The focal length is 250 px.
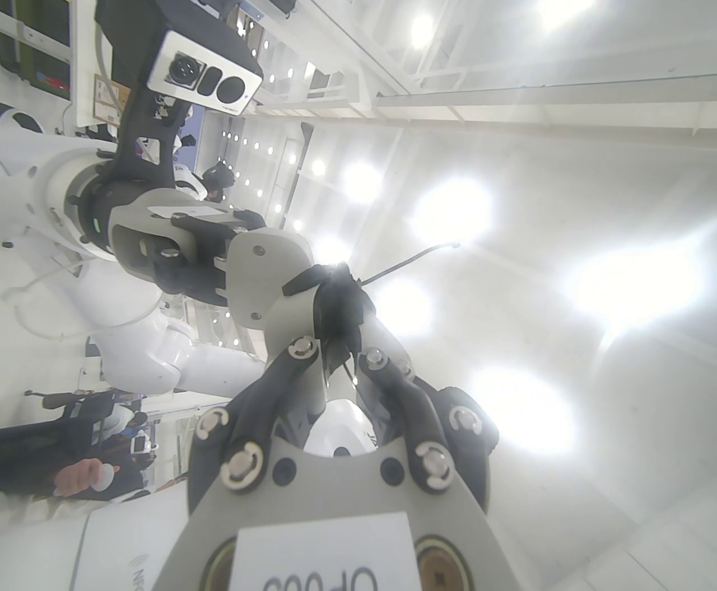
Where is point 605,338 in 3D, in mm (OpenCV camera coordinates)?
(3607, 615, 3452)

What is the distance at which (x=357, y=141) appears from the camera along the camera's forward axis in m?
5.26

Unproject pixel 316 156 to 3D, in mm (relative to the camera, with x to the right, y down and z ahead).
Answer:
(-649, -3173, 5762)

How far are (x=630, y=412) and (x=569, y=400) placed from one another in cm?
62.4

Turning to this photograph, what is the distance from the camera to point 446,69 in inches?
167.02

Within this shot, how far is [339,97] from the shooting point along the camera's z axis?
517.6cm

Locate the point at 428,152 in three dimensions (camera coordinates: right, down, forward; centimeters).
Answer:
(152.3, -256.7, 453.3)

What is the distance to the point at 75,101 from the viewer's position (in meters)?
1.23

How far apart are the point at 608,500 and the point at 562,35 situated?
6616mm

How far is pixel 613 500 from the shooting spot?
3510 millimetres

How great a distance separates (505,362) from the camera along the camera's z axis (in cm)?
408.5

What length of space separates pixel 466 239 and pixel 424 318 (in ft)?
5.13

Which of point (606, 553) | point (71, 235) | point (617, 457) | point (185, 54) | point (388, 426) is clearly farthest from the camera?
point (606, 553)

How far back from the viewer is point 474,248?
418.7cm

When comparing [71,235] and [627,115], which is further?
[627,115]

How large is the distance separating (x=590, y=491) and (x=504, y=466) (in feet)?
3.47

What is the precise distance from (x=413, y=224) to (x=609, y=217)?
2633 millimetres

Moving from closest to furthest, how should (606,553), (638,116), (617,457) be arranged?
(638,116), (617,457), (606,553)

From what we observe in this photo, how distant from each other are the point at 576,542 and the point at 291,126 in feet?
31.02

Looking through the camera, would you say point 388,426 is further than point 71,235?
No

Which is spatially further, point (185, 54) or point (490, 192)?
point (490, 192)

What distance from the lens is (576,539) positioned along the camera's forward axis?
3.76 m

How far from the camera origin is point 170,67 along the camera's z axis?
0.377ft
